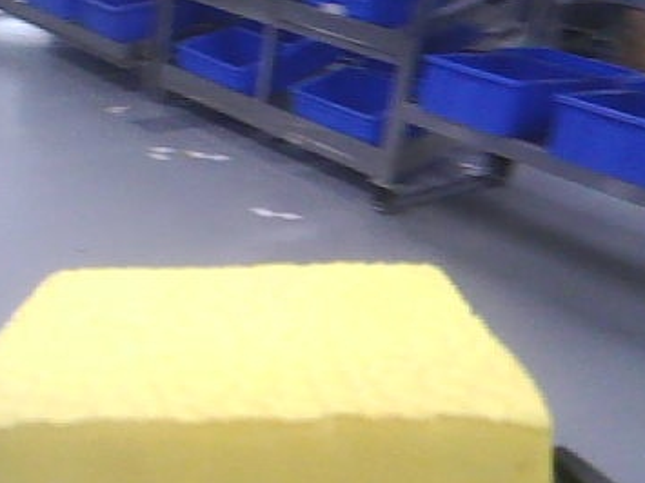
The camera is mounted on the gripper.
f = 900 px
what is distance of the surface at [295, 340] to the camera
0.09 m.

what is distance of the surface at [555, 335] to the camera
2.28 m.

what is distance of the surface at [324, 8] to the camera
3.05 m.

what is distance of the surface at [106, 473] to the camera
0.08 m.

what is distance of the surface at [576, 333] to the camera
2.30 m.

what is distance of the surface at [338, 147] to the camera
3.05 m.

